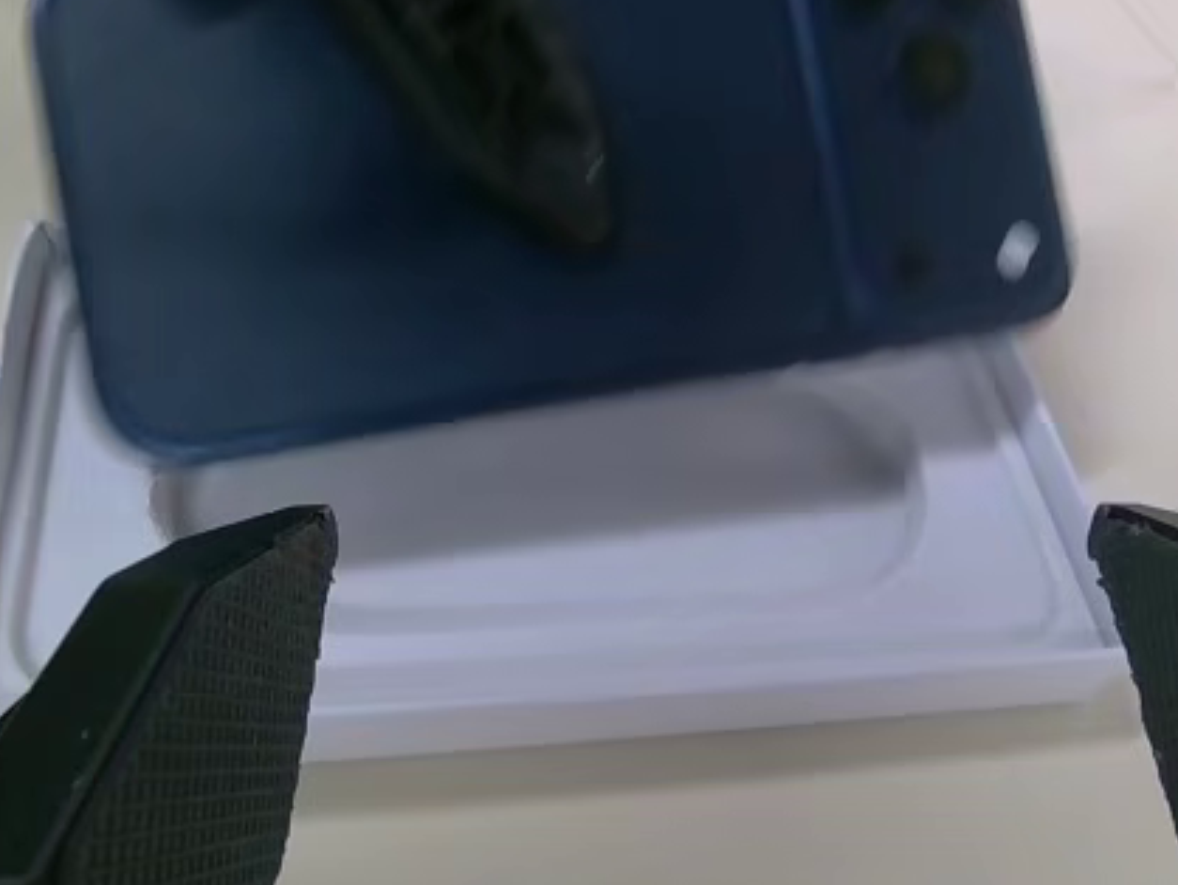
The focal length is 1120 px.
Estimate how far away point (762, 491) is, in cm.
18.4
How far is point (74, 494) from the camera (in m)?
0.169
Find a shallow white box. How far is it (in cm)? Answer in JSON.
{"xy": [824, 539], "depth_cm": 18.0}
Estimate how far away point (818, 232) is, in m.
0.173
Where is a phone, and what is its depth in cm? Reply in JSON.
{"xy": [832, 184], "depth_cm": 17.3}
